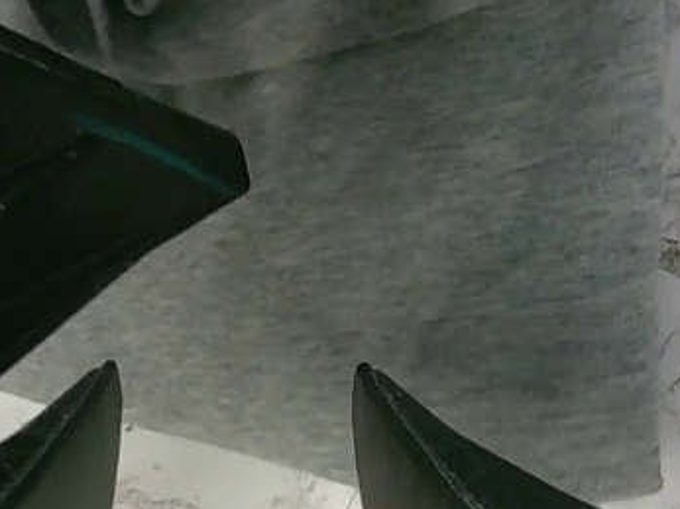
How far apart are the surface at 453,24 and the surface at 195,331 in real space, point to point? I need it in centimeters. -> approximately 9.0 centimeters
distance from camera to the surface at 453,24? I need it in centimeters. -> approximately 14.9 centimeters
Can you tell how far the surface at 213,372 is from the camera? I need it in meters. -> approximately 0.183 meters
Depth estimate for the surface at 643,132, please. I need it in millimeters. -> approximately 141 millimeters
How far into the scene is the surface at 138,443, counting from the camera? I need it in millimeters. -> approximately 232 millimeters
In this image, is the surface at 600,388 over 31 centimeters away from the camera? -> no
